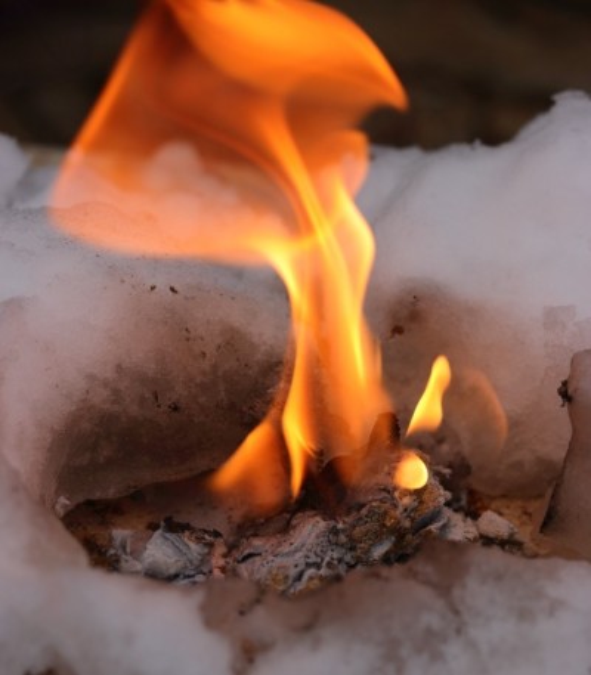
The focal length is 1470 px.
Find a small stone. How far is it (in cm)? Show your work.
Position in the image: (495, 528)
Edge pixels: (477, 520), (516, 536)
Size in the image = √((516 - 477)² + (536 - 520)²) = 42 px
True size ≈ 1.5 cm
Distance from the camera = focal length · true size / size in the image = 1470 · 1.5 / 42 = 52.5 cm
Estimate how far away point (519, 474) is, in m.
0.56
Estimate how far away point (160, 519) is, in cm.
54.2
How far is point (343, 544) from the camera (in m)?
0.50
